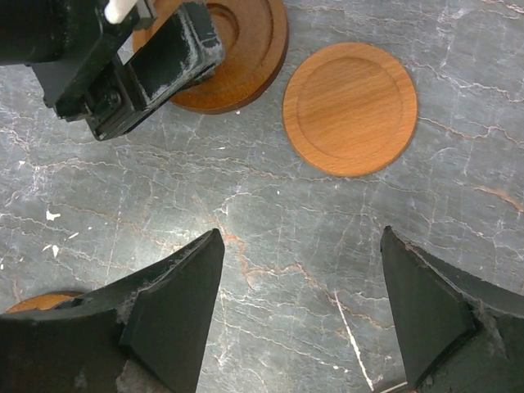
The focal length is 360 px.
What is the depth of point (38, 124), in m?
0.259
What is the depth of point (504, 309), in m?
0.067
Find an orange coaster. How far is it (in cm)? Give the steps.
Pixel: (349, 101)
Opposite edges: (283, 109), (416, 109)
Span in the image = 416 - 283 = 133 px
Physical span ≈ 8.7 cm
Depth = focal length * physical span / span in the image = 360 * 8.7 / 133 = 23.5 cm
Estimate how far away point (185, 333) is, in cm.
10.1
